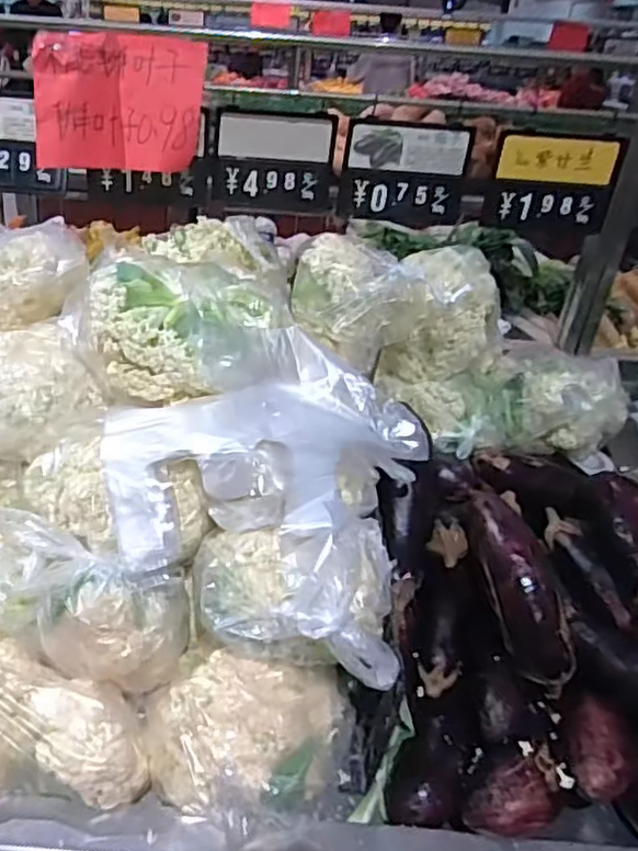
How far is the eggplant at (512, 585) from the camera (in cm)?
76.0
